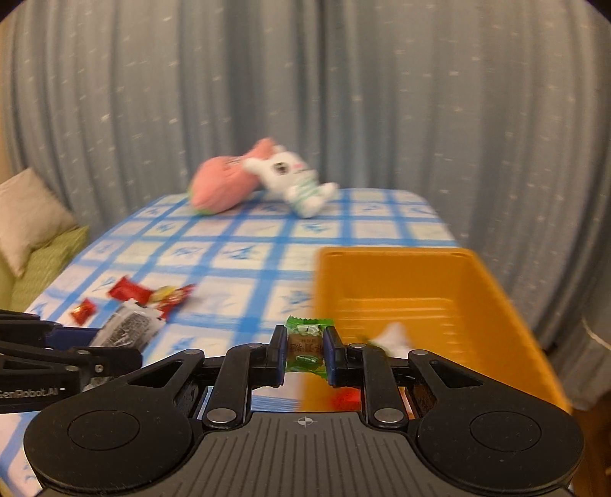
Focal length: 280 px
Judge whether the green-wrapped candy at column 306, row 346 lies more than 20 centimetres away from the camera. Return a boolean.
False
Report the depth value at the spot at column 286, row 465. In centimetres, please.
4.3 centimetres.
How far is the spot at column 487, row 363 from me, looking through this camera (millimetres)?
240 millimetres.
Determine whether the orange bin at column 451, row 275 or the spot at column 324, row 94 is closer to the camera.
The orange bin at column 451, row 275.
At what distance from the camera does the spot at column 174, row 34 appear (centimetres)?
58.2 centimetres.
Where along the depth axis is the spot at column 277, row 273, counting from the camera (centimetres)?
42.6 centimetres.
